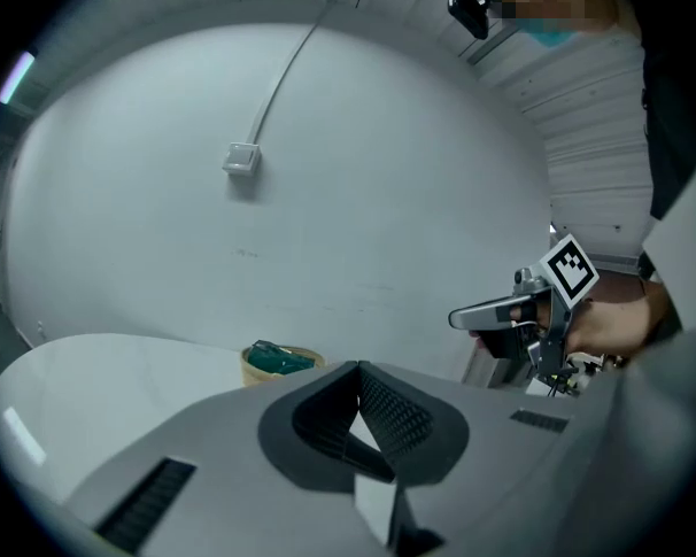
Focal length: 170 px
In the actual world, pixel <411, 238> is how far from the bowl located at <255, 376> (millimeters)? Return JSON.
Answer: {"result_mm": 616}
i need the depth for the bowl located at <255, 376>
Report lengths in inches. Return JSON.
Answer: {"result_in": 13.3}
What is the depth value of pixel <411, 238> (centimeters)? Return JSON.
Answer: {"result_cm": 58.0}
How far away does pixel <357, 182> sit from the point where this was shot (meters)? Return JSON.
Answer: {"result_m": 0.511}
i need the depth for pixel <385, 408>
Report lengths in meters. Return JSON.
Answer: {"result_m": 0.076}
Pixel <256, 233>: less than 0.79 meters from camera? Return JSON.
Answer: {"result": true}
